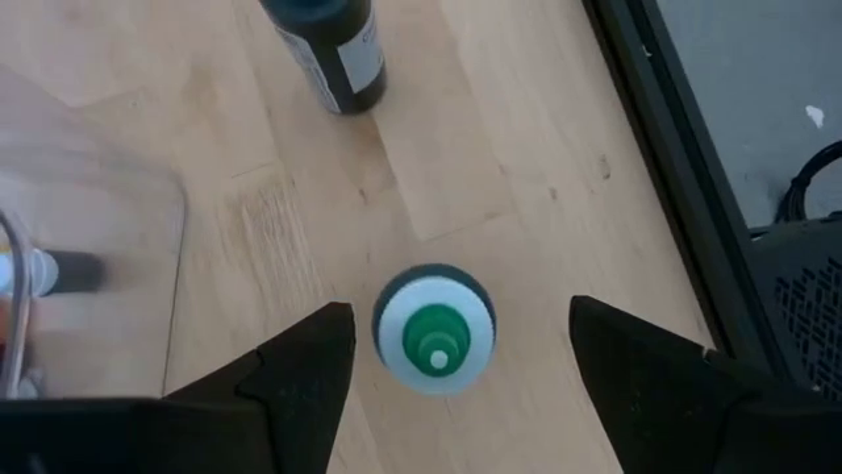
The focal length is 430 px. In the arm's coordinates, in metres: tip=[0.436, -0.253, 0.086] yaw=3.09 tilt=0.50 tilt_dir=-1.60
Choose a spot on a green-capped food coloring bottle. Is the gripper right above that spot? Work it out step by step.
Green-capped food coloring bottle: at (437, 333)
Where the gripper would land: (463, 310)
Error right in the image ~ -0.007 m
Error up in the image ~ -0.004 m
Image right, in the arm's axes = (cos(yaw), sin(yaw)) = (cos(3.09), sin(3.09)) = (-0.999, 0.052)
Image up, in the arm's axes = (-sin(yaw), cos(yaw)) = (-0.052, -0.999)
Move = error right * image right + error up * image up = -0.007 * (-0.999, 0.052) + (-0.004) * (-0.052, -0.999) = (0.007, 0.004) m
Goal = tip + move = (0.436, -0.253) + (0.007, 0.004) = (0.443, -0.249) m
Length of the move = sqrt(0.007**2 + 0.004**2) = 0.008 m
Lined up (within 0.02 m)? 0.008 < 0.02, so yes
